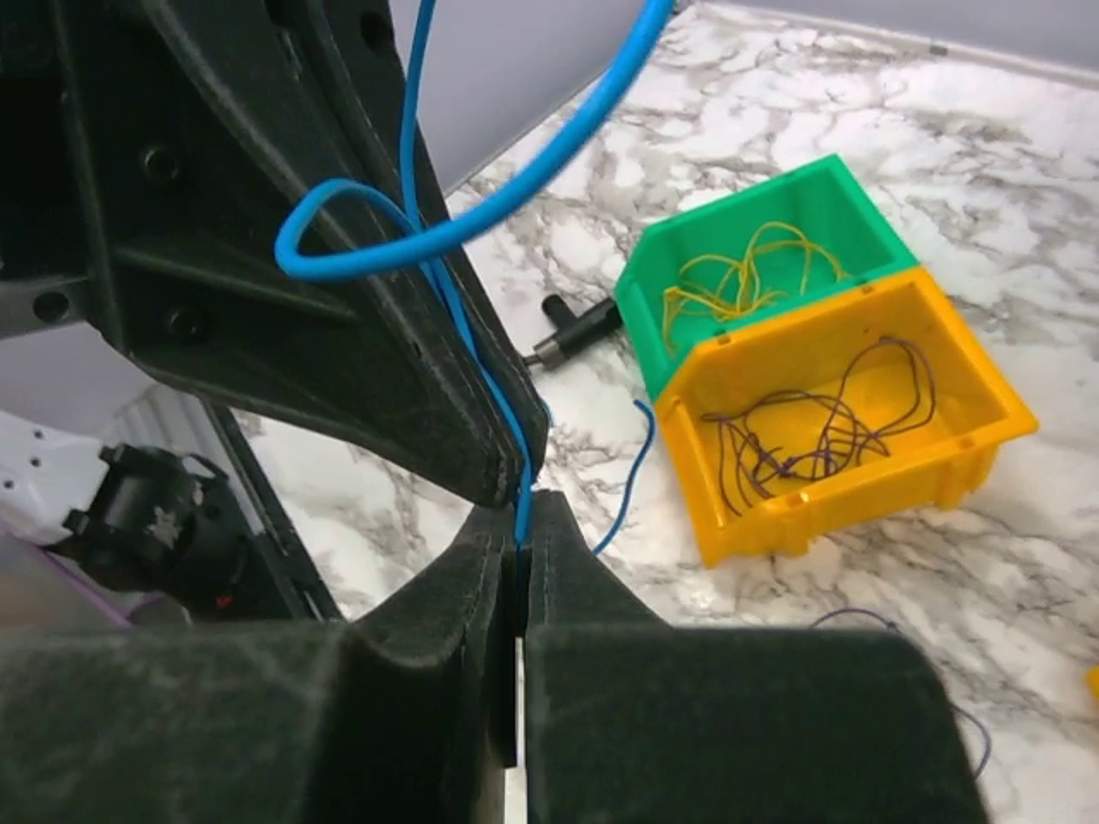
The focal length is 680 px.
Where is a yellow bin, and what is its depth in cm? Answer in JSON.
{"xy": [936, 462], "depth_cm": 33.4}
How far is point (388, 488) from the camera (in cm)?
54.4
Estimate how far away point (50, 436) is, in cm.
41.9
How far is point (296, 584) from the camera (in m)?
0.524
